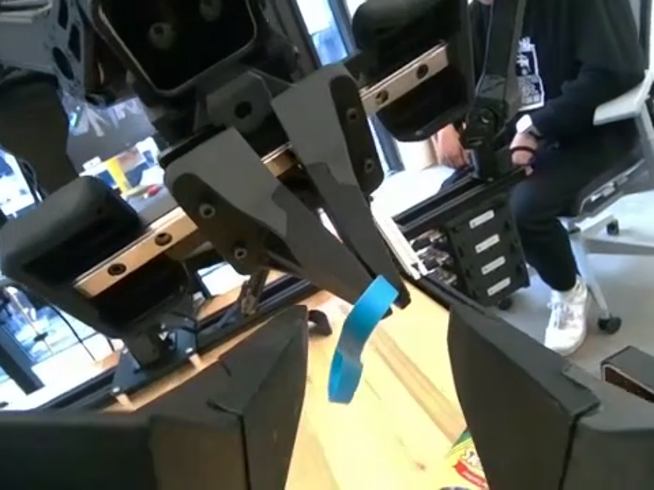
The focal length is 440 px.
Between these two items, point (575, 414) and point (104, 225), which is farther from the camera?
point (104, 225)

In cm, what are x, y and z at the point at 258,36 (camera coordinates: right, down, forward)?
(-2.5, -7.7, 16.3)

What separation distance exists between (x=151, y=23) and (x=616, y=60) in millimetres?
1234

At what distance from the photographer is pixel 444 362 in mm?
430

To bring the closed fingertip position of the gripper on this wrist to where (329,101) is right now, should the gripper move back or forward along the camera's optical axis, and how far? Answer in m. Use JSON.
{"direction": "forward", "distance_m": 0.037}

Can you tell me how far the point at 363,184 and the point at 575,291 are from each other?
142.0 centimetres

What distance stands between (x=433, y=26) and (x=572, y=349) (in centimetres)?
142.8

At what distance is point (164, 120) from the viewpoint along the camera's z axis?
16.1 centimetres

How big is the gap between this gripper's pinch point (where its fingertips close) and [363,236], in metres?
0.029

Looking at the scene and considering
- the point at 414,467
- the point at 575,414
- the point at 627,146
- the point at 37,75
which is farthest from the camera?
the point at 627,146

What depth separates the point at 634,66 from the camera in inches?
41.46

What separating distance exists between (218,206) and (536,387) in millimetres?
115

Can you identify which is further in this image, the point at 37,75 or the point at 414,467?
the point at 37,75

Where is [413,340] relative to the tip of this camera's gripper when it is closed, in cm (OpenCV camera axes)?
(8.2, 8.5, 37.0)

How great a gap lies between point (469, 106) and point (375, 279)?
0.118 m

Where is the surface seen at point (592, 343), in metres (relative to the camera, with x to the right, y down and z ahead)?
(0.823, 0.307, 1.340)

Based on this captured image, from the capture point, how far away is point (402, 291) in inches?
4.80

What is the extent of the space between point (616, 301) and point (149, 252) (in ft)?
5.472

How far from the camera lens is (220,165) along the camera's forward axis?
0.142m

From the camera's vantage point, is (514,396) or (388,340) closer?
(514,396)

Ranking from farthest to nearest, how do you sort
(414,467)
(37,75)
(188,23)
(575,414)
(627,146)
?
(627,146) > (37,75) > (414,467) > (188,23) > (575,414)

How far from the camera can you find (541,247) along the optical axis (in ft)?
4.225

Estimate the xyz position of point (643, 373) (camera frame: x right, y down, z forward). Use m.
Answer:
(0.198, 0.080, 0.268)

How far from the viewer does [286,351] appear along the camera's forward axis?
79 millimetres

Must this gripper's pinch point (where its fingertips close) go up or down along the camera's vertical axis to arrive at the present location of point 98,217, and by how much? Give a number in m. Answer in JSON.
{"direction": "up", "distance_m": 0.030}

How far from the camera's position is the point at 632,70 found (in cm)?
105.2

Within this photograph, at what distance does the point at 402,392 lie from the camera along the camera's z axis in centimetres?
41.7
